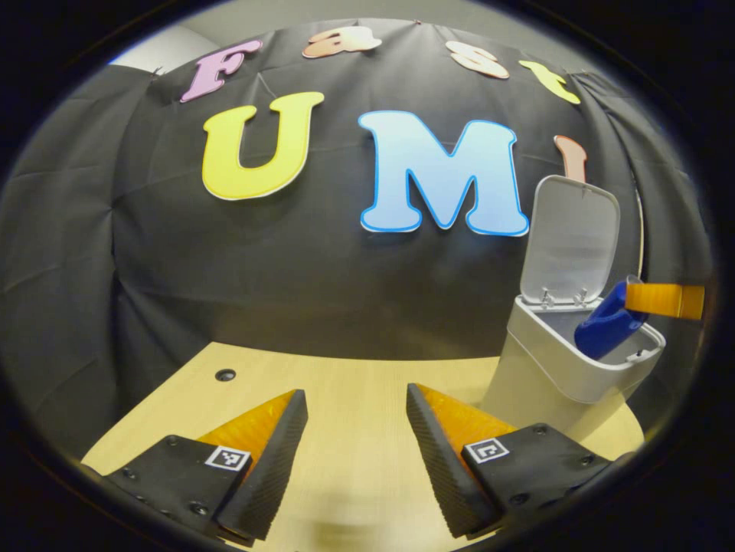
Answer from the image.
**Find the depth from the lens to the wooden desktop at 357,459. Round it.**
~0.35m

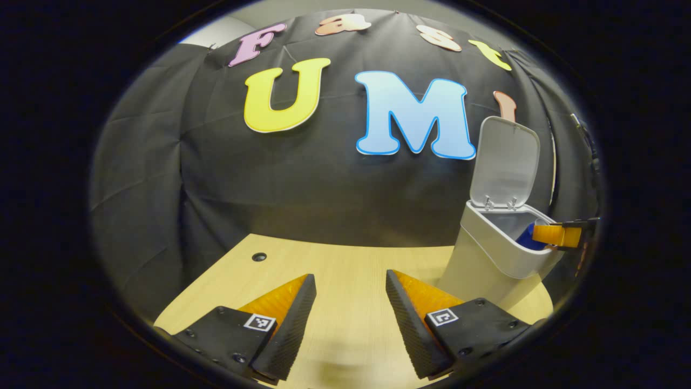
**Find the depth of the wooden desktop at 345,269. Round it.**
~0.57m

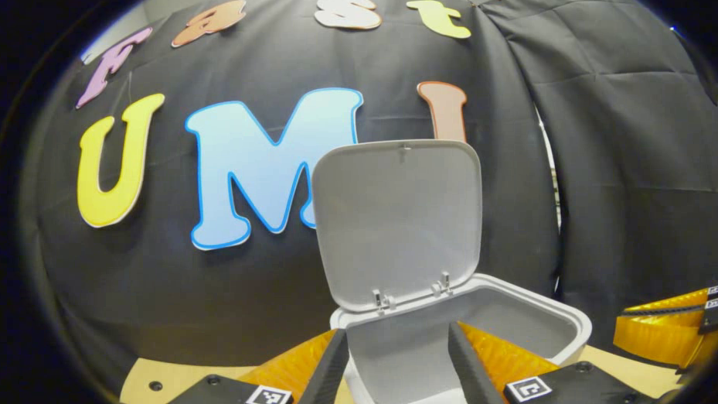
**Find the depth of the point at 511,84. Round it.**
~0.63m

